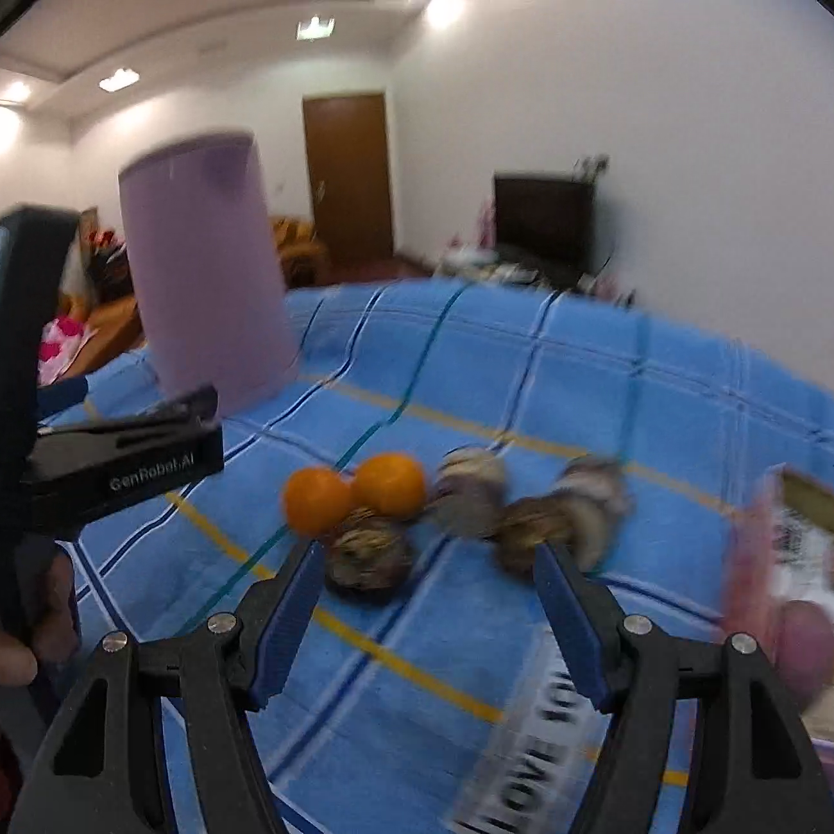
(1) Is the orange fruit at [317, 496]'s width bigger than 1.4 cm? Answer yes or no.
Solution: Yes.
(2) What's the distance from my viewpoint to the orange fruit at [317, 496], in cm?
Solution: 17.7 cm.
